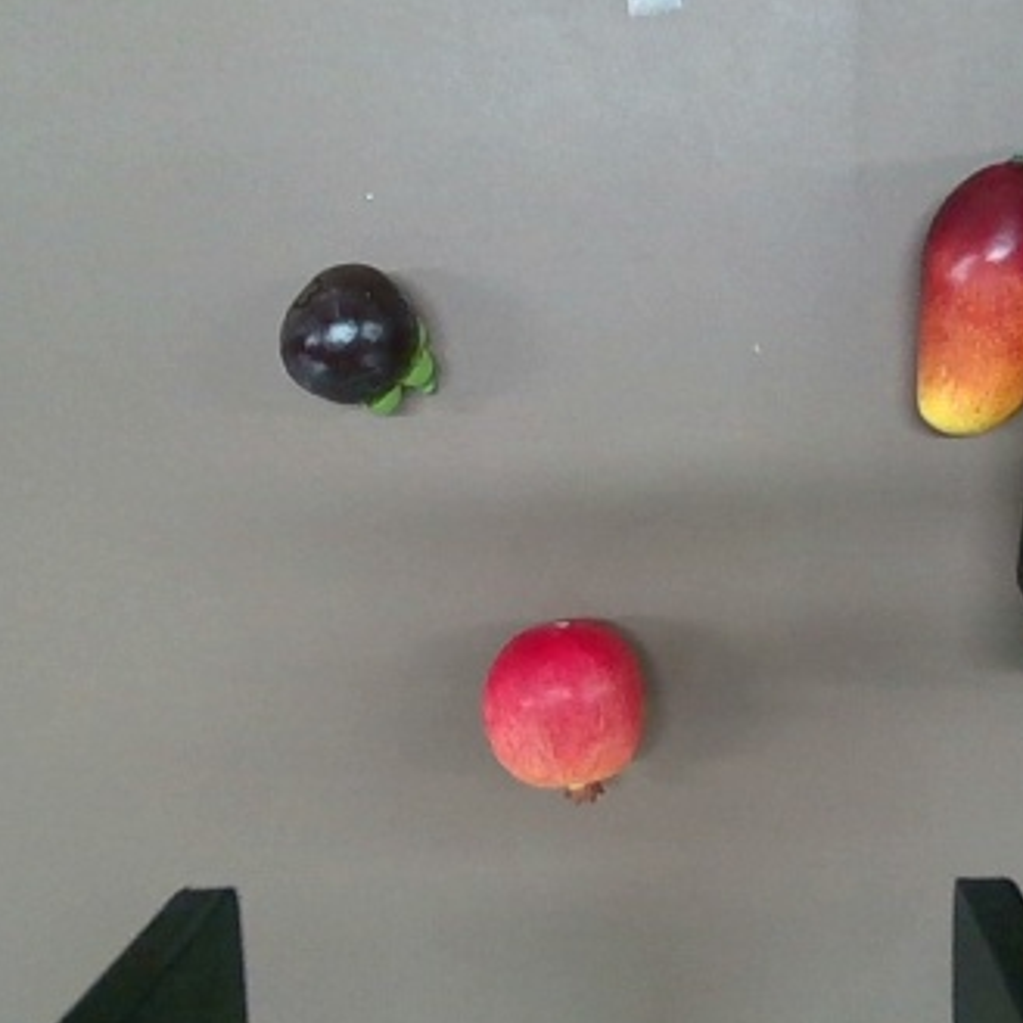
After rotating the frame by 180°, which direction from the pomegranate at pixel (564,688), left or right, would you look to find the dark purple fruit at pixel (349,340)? right
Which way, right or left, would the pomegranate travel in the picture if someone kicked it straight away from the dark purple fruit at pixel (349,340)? right
